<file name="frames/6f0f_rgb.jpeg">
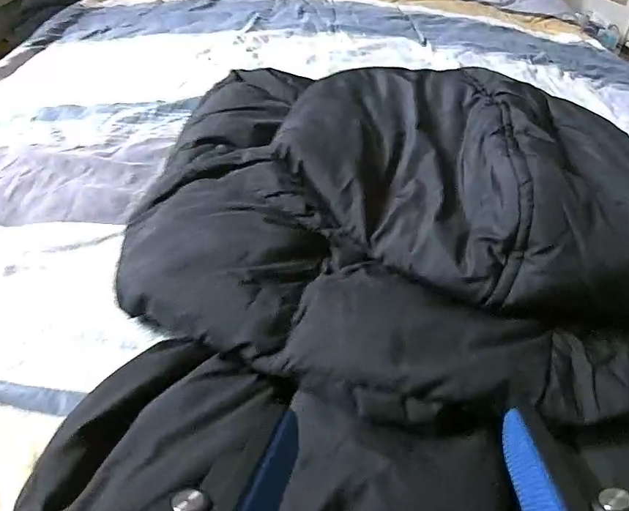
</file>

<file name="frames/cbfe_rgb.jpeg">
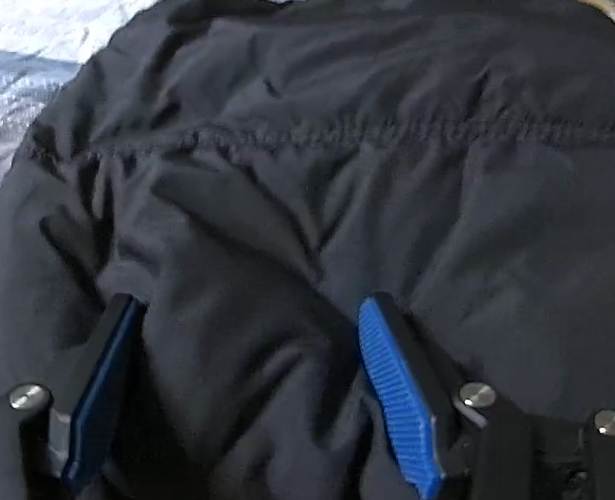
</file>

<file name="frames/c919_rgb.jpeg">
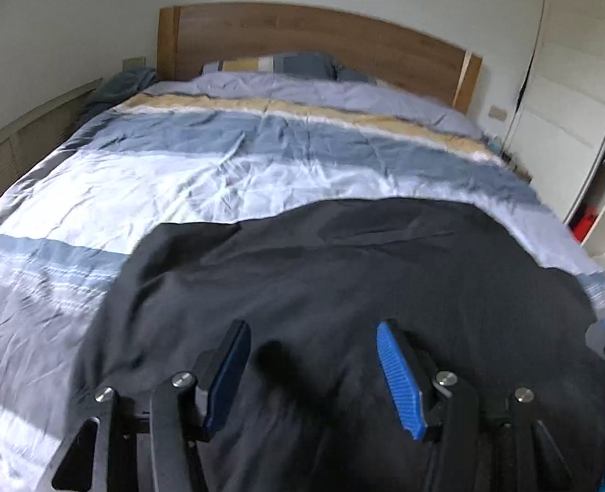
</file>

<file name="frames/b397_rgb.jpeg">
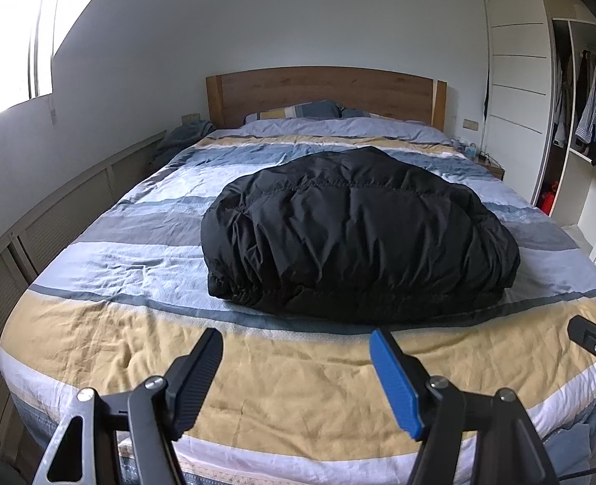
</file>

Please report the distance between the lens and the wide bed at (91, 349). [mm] 298
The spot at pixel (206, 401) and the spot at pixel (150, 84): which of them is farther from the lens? spot at pixel (150, 84)
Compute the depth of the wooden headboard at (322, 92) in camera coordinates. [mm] 1717
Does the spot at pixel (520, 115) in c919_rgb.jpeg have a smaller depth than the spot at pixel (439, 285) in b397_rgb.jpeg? no
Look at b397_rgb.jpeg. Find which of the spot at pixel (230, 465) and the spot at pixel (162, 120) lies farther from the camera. spot at pixel (162, 120)
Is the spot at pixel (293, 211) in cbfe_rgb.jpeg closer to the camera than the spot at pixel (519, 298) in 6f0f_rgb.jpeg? yes
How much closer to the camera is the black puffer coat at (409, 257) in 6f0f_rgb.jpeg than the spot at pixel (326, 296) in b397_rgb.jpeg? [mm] 97
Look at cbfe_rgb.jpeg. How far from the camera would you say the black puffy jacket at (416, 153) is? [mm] 156
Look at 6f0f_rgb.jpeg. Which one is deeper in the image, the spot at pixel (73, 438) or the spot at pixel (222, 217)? spot at pixel (222, 217)
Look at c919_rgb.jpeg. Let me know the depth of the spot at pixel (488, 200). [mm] 646
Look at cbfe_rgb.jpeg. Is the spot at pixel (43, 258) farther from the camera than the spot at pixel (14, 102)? no
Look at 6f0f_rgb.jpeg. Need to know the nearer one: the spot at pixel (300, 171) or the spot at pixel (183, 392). spot at pixel (183, 392)
